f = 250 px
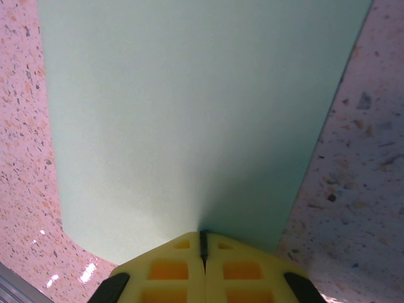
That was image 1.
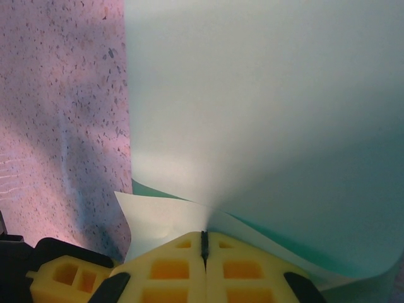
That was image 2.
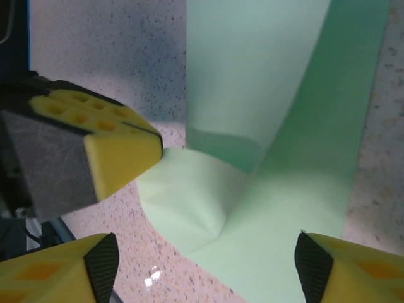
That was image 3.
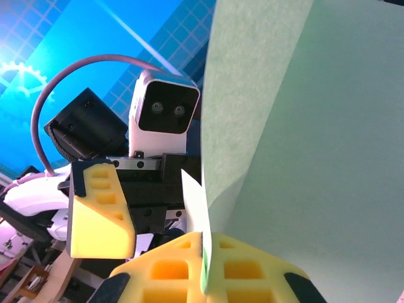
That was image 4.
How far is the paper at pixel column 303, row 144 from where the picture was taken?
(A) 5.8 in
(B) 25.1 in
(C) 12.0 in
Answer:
A
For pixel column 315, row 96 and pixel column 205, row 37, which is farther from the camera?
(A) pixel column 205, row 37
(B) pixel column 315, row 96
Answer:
A
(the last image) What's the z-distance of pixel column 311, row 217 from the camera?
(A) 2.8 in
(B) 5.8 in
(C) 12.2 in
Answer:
B
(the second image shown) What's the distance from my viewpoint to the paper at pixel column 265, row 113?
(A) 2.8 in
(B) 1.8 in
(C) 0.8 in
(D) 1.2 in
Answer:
A
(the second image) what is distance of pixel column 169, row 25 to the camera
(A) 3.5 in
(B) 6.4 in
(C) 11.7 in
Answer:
A
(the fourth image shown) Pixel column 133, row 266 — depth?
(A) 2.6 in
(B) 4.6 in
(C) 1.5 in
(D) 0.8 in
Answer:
A
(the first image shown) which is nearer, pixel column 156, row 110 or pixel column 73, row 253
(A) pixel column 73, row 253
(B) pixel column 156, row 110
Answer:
B
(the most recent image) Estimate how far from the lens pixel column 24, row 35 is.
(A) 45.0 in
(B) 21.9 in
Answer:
B
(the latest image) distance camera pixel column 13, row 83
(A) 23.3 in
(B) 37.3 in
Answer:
A
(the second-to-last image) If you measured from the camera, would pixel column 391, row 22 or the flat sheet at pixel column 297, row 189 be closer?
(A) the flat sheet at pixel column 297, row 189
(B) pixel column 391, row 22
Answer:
B
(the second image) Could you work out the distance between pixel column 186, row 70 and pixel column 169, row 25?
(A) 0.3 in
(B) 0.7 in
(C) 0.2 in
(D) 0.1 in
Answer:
B
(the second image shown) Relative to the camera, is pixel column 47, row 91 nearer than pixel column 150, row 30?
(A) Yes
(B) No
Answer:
B
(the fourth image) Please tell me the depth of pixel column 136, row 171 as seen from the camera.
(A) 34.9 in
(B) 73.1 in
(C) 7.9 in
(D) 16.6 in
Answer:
C
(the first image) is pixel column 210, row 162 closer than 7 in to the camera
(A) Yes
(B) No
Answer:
A
